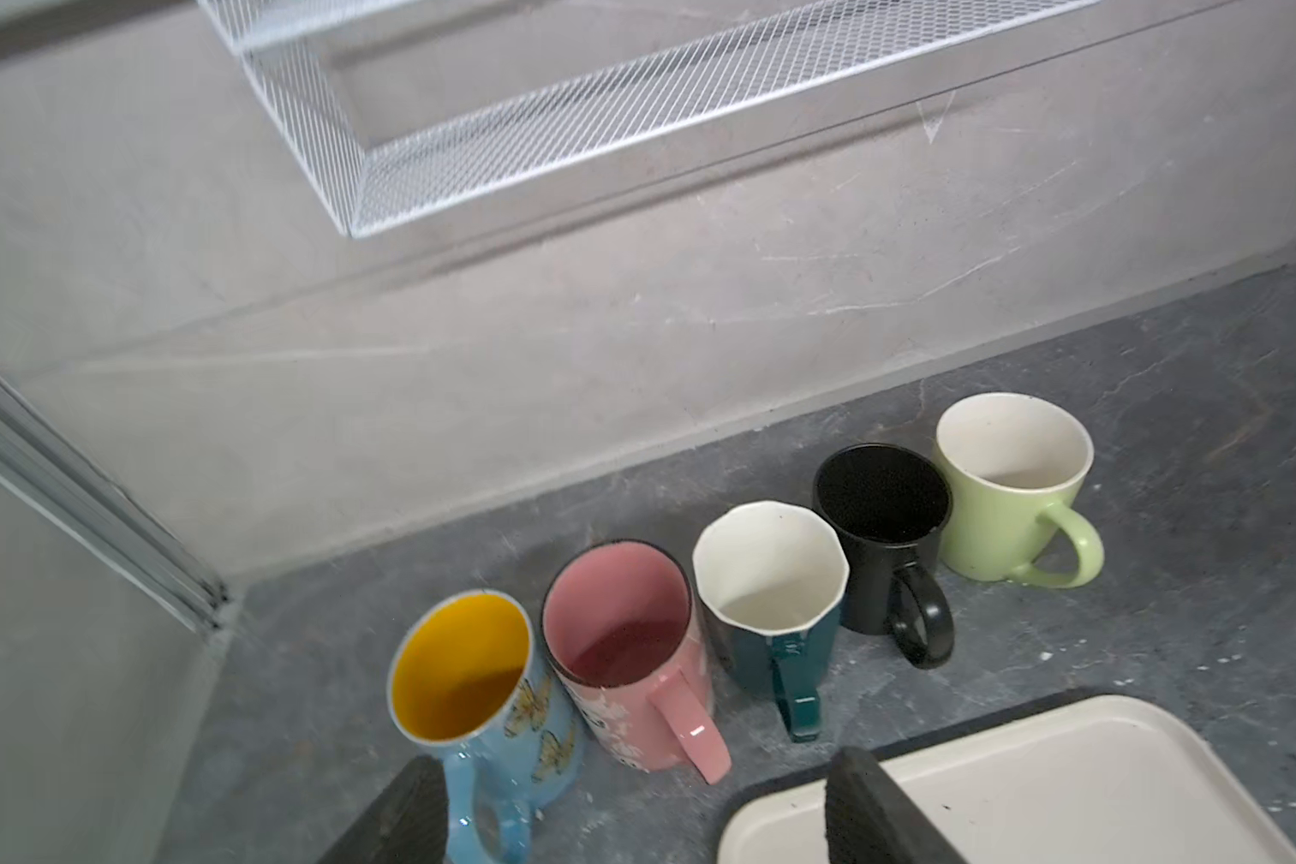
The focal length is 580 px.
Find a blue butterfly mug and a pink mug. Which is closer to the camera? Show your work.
Blue butterfly mug: pixel (508, 735), depth ~ 30.0 cm
Pink mug: pixel (622, 616), depth ~ 37.5 cm
Compare the depths: 30.0 < 37.5
Closer: blue butterfly mug
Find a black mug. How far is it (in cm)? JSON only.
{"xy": [879, 488], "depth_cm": 39.4}
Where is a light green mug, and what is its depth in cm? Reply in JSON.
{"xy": [1010, 445], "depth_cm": 38.4}
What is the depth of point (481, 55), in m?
0.36
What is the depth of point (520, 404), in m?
0.53
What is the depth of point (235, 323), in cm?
44.2
